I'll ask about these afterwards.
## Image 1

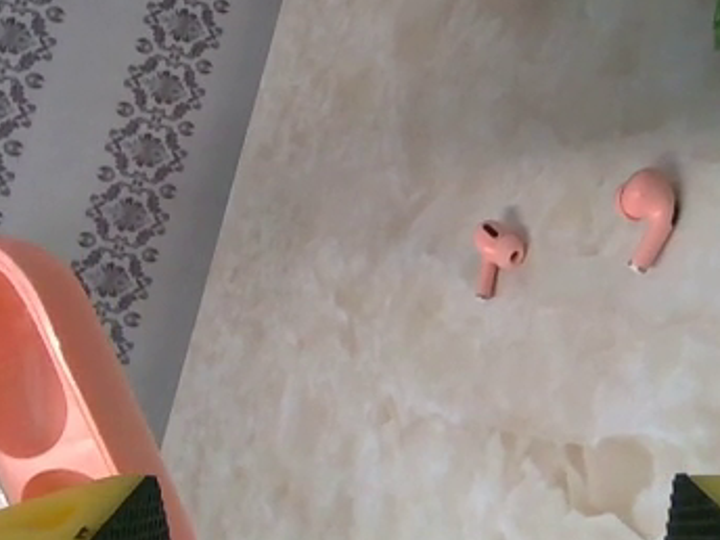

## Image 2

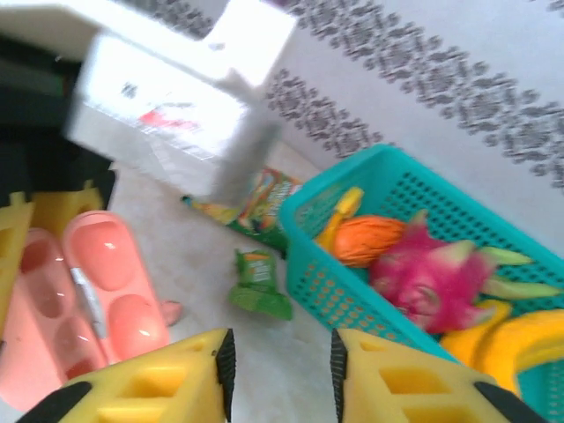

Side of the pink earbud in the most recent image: left.
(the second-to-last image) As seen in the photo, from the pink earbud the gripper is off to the left.
